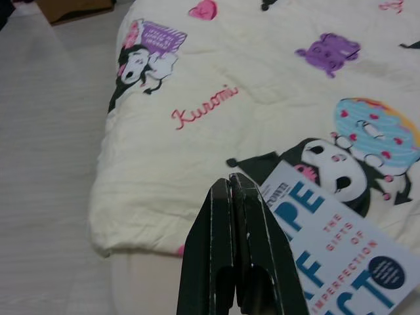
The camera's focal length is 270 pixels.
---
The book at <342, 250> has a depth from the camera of 31.9 cm.
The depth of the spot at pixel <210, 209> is 8.4 cm.
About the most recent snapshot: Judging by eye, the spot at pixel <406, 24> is 54.7 cm from the camera.
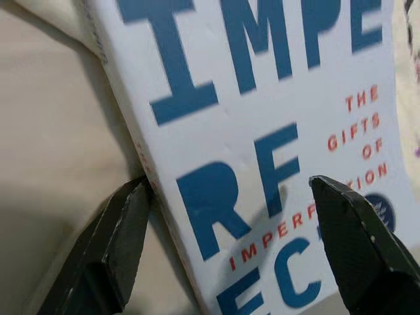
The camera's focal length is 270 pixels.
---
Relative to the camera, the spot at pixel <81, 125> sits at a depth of 9.2 cm.
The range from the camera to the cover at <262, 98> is 10.2 cm.
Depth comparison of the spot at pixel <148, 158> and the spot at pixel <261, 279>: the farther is the spot at pixel <261, 279>.
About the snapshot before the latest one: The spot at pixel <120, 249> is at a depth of 38.8 cm.
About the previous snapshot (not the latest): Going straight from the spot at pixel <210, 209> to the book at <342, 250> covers 29.7 cm.
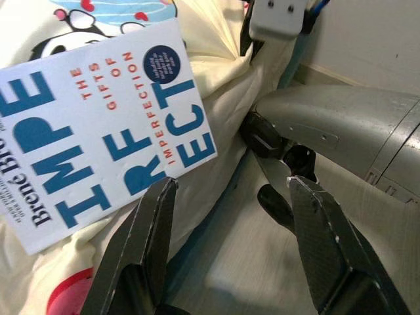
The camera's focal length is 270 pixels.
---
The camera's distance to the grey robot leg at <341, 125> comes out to 28.1 cm.
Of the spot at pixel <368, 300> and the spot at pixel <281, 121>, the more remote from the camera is the spot at pixel <281, 121>.
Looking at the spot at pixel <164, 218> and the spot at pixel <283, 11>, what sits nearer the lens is the spot at pixel <164, 218>.
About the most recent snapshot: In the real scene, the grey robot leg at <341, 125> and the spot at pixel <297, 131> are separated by 6.5 cm, point to point.
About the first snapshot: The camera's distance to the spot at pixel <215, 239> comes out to 7.2 cm.
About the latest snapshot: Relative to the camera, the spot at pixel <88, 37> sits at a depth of 25.2 cm.
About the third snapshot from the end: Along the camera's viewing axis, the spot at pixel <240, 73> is 52.0 cm out.
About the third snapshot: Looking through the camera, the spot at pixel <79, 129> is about 20.9 cm away.
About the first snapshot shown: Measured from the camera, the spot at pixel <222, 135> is 44.5 cm away.
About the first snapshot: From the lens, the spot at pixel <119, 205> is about 41.5 cm away.
